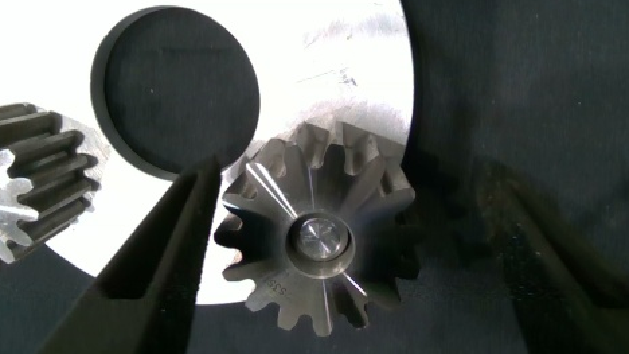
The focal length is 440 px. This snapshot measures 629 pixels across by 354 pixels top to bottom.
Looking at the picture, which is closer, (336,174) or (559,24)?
(336,174)

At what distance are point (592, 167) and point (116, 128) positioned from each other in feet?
0.494

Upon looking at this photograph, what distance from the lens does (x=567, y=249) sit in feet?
0.293

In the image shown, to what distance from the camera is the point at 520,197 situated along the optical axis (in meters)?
0.103

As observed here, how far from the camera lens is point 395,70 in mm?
123

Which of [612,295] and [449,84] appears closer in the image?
[612,295]

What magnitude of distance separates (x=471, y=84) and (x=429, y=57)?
1.5 cm

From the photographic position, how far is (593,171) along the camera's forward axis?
5.39 inches

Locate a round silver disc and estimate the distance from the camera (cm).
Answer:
[327, 26], 11.9 cm

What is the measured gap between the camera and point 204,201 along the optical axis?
105mm

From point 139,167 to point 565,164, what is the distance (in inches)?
5.24

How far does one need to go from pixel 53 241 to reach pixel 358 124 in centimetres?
10.8

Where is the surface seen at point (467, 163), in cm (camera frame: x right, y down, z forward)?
(4.8, -0.4, 13.7)

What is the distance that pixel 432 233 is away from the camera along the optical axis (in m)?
0.145

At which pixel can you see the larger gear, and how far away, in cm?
(313, 248), 11.0 cm

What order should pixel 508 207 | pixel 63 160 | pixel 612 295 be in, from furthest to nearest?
1. pixel 63 160
2. pixel 508 207
3. pixel 612 295

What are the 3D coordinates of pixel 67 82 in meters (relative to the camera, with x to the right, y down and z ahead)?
(-0.072, -0.027, 0.126)

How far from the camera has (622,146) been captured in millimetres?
134

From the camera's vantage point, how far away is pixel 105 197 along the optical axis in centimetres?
13.6
